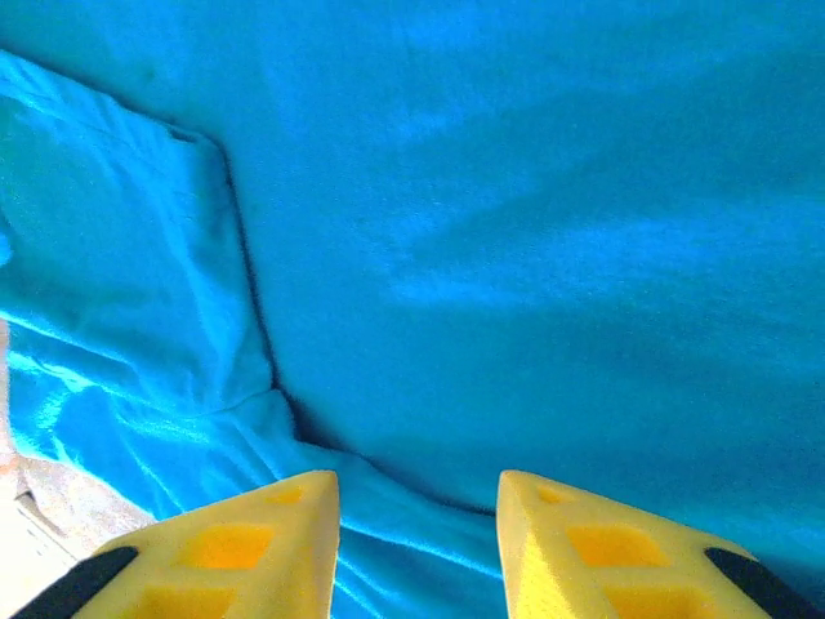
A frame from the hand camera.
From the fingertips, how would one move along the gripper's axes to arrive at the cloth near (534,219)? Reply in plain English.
Should be 23 mm to the right, 44 mm up and 30 mm forward.
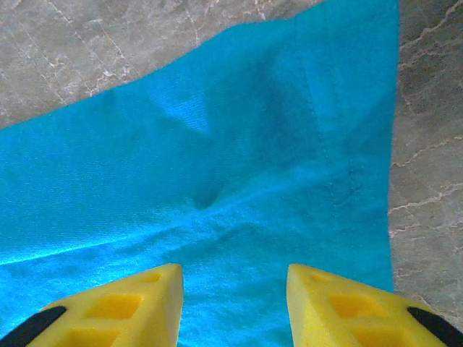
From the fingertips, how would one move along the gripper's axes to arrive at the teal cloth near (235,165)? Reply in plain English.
Should be 0 mm to the left, 31 mm up and 22 mm forward.
